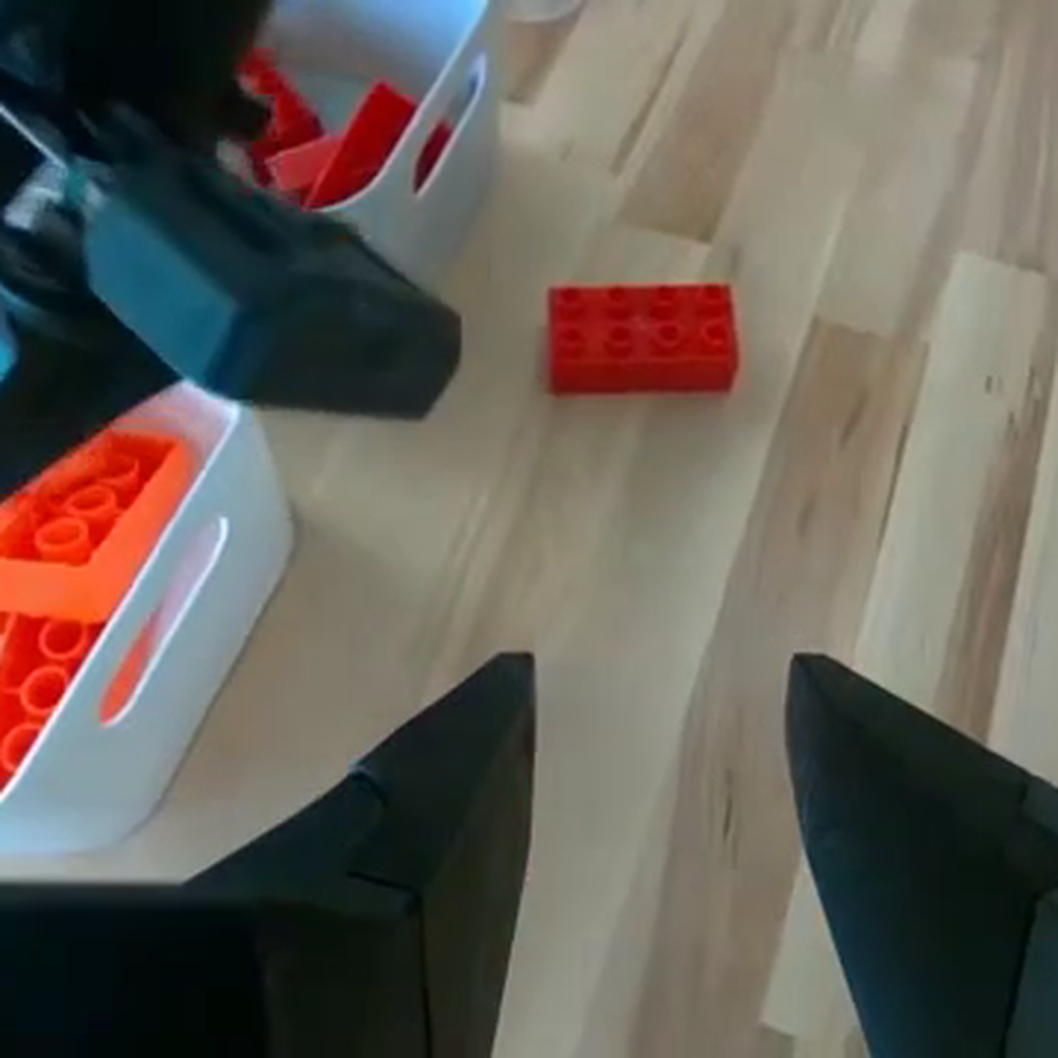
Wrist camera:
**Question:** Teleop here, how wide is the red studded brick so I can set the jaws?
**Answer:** Roughly 37 millimeters

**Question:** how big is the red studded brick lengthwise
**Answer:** Roughly 64 millimeters

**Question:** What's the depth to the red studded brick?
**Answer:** Roughly 317 millimeters

